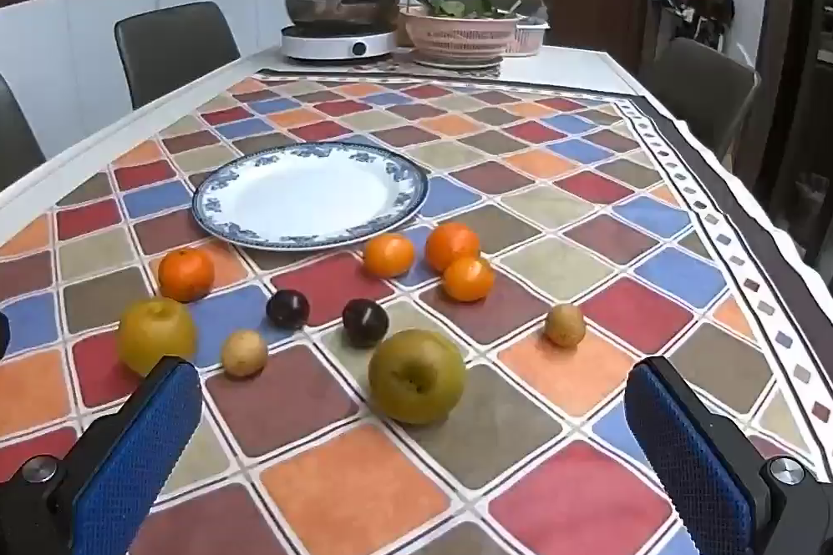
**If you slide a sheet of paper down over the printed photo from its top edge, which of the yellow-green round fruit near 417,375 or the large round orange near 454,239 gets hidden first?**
The large round orange.

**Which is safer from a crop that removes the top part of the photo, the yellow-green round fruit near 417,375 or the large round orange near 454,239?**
The yellow-green round fruit.

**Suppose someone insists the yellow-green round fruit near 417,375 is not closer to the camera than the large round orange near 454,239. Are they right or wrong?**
Wrong.

